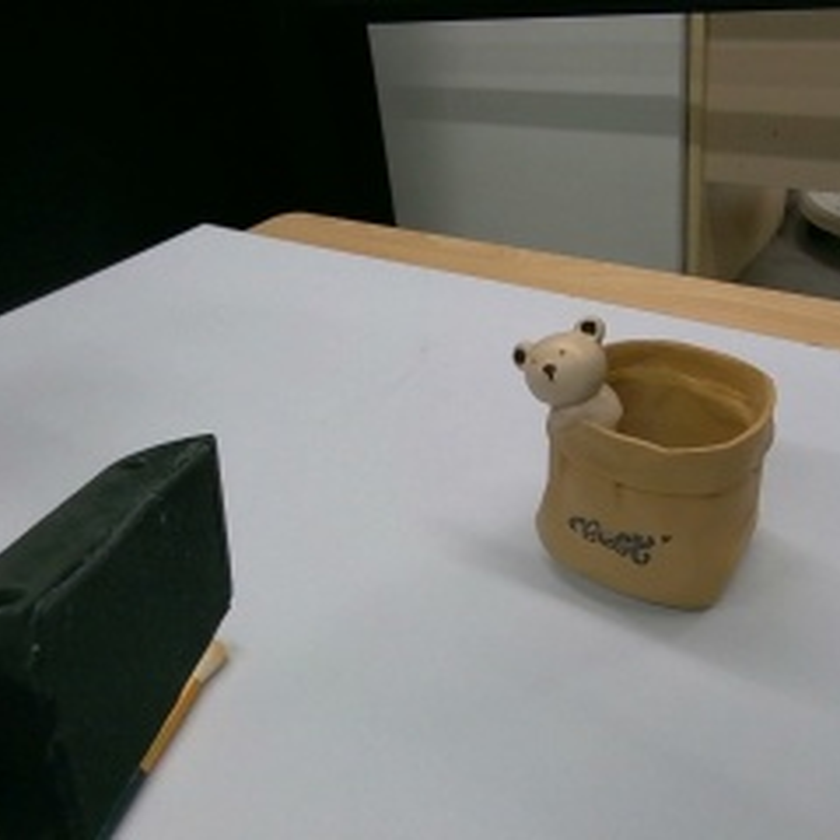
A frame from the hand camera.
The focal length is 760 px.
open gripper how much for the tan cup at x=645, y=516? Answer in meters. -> I'd put it at 0.071 meters.
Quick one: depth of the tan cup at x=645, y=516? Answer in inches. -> I'd say 10.1 inches.
